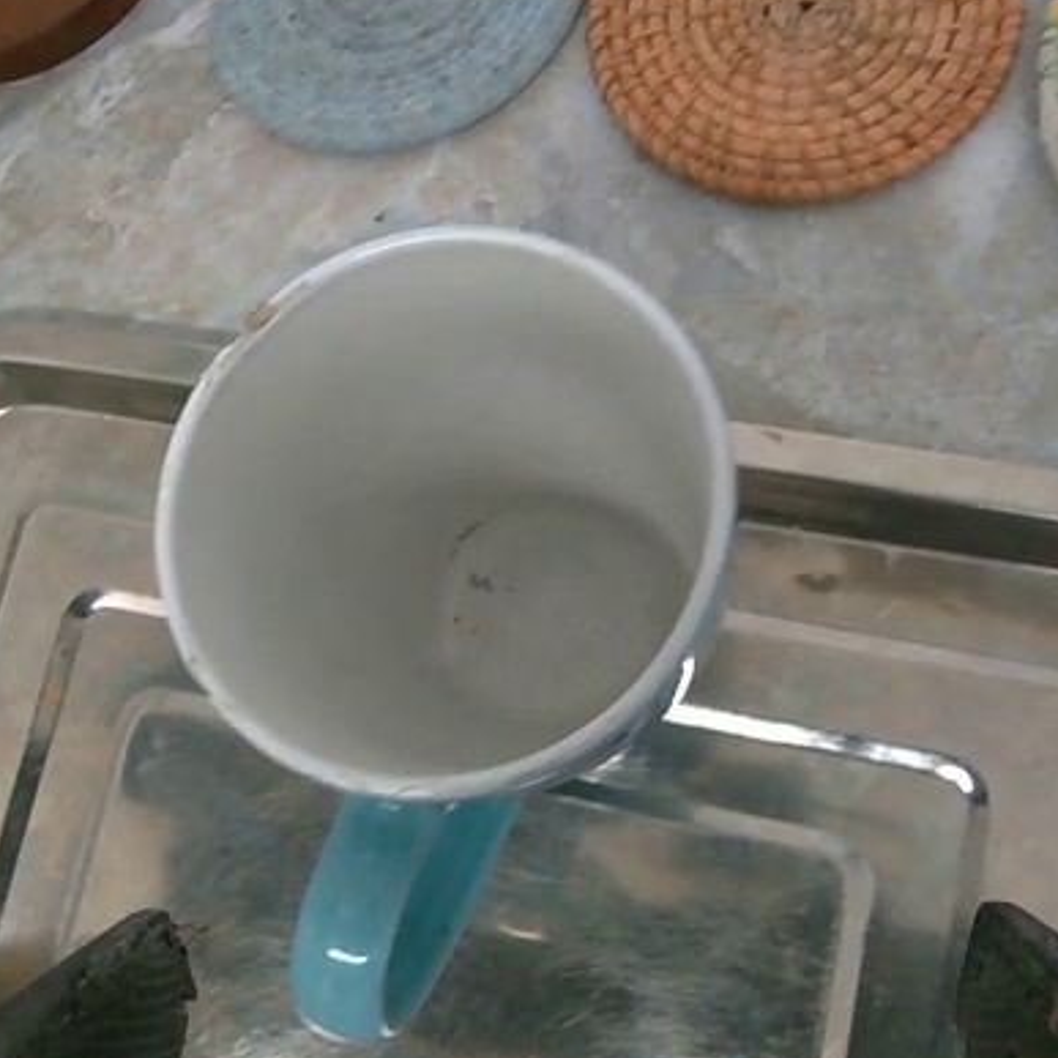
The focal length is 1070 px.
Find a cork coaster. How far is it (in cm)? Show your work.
Position in the image: (775, 56)
Edges: (591, 60), (1010, 60)
Apparent size = 1010 − 591 = 419 px
Real size ≈ 10.1 cm
Distance from the camera = focal length × real size / apparent size = 1070 × 10.1 / 419 = 25.8 cm
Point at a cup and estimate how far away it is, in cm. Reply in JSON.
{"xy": [446, 485], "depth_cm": 22.1}
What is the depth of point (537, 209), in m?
0.27
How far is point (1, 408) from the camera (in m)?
0.28
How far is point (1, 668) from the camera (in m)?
0.27
